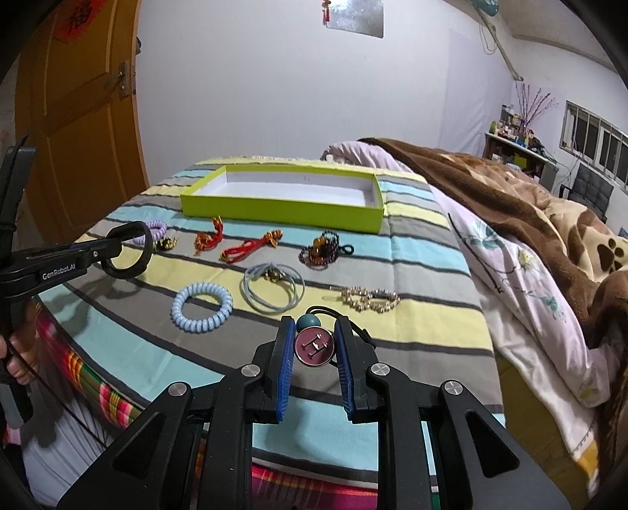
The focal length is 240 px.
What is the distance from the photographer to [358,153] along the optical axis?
0.71 m

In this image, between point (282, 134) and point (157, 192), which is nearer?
point (157, 192)

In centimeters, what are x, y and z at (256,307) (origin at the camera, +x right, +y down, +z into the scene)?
(-4.5, 3.5, 18.9)

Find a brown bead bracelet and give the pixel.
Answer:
[320,251]

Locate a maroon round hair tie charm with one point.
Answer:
[314,347]

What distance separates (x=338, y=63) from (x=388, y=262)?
1459 millimetres

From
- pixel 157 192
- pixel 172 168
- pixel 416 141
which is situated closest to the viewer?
pixel 157 192

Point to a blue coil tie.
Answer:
(201, 307)

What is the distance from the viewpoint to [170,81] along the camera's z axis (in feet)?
2.90

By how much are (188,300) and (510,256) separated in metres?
0.49

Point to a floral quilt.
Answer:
[510,275]

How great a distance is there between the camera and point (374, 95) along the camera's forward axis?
1.25 metres

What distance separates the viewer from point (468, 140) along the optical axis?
163.1 centimetres

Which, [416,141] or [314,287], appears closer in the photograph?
[314,287]

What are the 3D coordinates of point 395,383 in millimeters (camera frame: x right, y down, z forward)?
(26, 37, 65)

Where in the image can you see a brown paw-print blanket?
[550,220]

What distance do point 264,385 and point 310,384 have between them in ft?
0.27

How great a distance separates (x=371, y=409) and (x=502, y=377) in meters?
0.43

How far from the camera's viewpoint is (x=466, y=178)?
0.58 meters

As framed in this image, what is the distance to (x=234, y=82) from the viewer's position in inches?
40.08

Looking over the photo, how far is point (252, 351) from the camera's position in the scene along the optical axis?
158mm

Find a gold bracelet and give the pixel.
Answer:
(371,299)

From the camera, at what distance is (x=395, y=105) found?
132.4 centimetres
